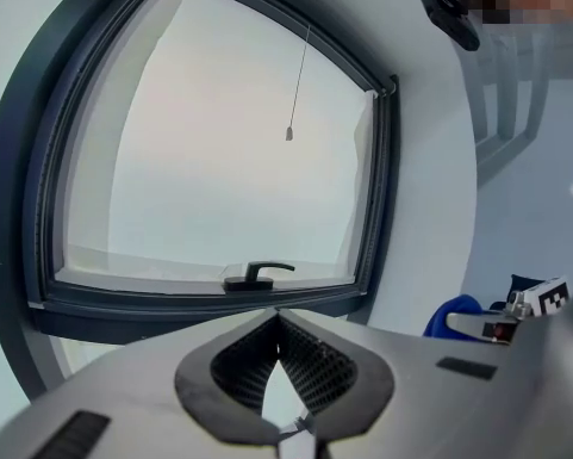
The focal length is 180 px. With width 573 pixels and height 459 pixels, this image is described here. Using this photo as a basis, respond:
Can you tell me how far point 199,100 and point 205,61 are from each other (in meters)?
0.102

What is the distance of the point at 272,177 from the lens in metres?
0.411

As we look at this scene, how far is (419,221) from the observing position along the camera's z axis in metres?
0.499

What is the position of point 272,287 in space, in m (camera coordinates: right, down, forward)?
(-0.033, 0.139, 0.416)

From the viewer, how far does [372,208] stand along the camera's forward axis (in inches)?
22.78

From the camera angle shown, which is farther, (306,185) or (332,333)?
(306,185)

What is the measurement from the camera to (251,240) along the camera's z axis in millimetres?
409

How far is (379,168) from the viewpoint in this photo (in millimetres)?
565

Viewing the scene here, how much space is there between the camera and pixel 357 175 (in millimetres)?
577

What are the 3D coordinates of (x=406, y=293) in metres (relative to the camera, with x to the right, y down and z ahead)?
(0.383, 0.209, 0.506)

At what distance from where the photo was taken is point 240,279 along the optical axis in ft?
1.234

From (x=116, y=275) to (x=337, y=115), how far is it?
707 millimetres

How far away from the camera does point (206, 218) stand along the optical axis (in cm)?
34.4

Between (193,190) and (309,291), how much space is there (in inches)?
14.42

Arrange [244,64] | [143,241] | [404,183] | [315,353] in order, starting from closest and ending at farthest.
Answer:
[315,353], [143,241], [244,64], [404,183]

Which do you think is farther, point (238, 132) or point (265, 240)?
point (265, 240)

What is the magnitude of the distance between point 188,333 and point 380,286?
0.651 metres

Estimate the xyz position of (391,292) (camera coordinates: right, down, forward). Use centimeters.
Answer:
(35.1, 21.5, 54.8)

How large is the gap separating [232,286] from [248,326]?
0.296 m

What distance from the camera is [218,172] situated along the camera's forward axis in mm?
341

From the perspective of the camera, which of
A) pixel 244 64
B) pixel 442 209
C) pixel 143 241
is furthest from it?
pixel 442 209

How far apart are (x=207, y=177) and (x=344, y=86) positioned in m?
0.559

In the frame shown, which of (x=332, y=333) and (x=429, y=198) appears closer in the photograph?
(x=332, y=333)
